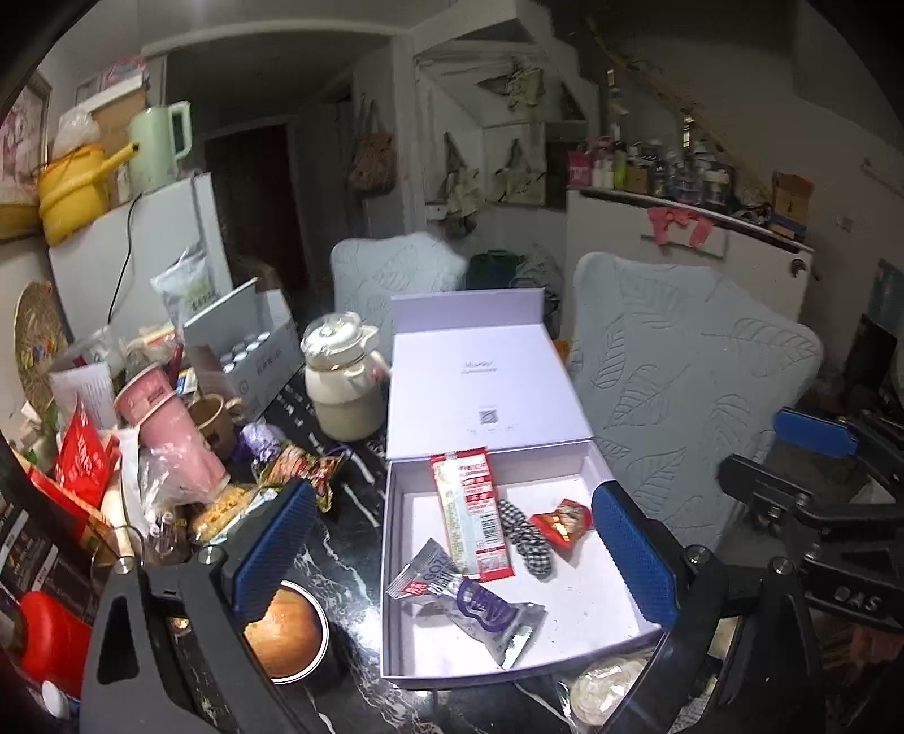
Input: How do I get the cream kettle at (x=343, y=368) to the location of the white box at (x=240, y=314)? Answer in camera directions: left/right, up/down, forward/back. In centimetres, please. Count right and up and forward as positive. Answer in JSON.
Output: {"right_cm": -25.0, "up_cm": 10.4, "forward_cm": 13.5}
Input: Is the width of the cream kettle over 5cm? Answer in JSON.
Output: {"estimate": true}
